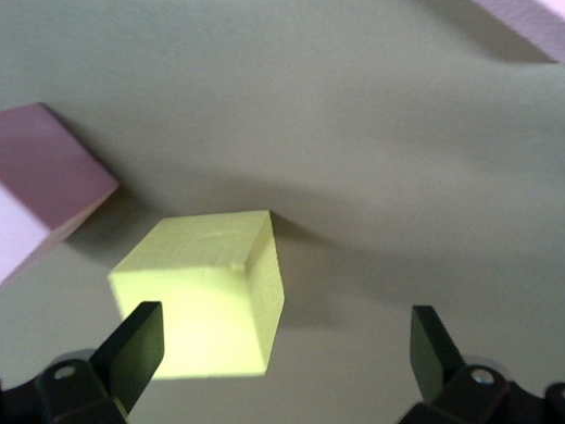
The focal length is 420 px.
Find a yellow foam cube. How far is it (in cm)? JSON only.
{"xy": [210, 266], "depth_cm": 18.4}
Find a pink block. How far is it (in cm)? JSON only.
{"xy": [34, 184], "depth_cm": 19.4}
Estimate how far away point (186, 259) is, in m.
0.19
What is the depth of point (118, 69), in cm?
22.0
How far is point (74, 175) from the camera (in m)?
0.22
